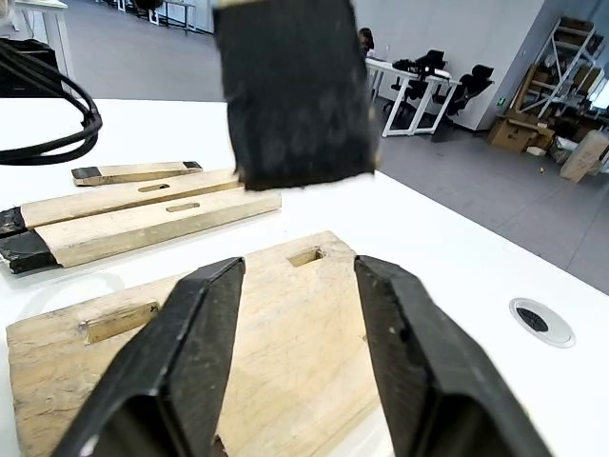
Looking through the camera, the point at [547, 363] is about 0.248m away.
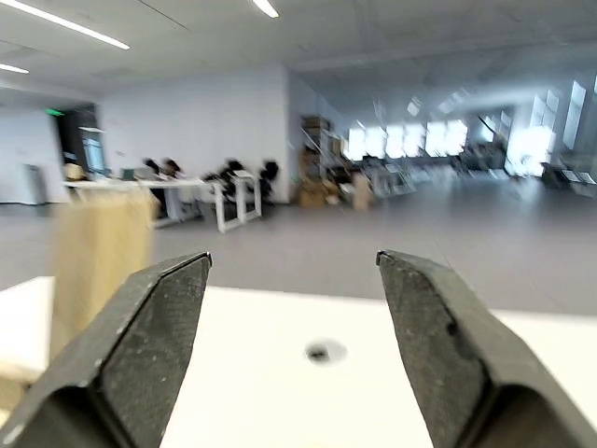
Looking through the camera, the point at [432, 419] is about 0.075m away.
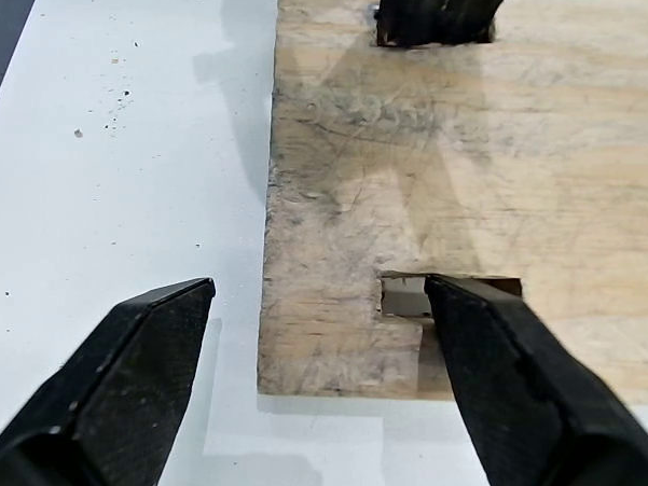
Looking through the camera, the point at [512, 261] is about 0.110m away.
